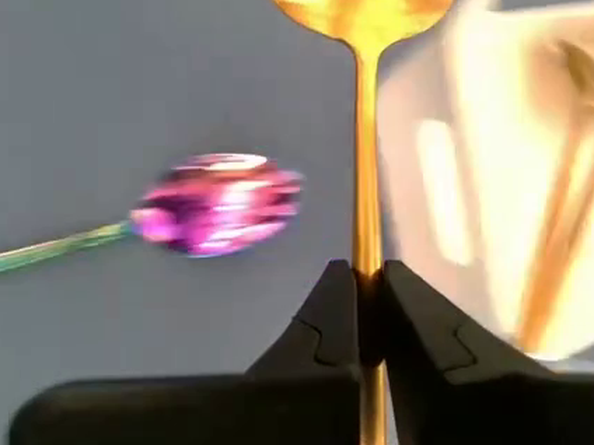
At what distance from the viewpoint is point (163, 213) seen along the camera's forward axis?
0.633 feet

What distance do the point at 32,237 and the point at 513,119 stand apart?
0.250 m

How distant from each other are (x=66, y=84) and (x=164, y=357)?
12.2 cm

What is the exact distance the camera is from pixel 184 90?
204mm

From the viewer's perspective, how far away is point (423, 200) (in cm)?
23.2

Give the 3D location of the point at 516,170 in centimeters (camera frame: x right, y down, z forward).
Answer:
(12.8, -3.1, 25.6)

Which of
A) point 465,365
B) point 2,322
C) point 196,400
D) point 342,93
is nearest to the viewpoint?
point 196,400

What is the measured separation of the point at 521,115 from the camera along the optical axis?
25.6 cm

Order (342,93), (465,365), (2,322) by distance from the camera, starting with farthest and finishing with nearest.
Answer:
(342,93) > (2,322) > (465,365)

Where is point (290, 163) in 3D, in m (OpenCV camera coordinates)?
(-0.003, -0.029, 0.219)

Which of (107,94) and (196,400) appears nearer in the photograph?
(196,400)

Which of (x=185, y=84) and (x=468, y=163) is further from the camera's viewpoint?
(x=468, y=163)

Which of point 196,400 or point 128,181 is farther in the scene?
point 128,181

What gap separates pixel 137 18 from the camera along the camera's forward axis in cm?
19.8

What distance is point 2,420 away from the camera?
0.183m

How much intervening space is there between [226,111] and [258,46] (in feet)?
0.115

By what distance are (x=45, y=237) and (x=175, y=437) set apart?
0.178 metres

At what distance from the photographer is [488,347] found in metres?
0.065

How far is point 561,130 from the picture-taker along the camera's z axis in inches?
10.27

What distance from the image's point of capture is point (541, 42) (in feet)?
0.724

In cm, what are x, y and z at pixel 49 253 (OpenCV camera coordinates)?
(-10.0, 1.3, 18.8)

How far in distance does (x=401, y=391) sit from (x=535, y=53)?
8.63 inches
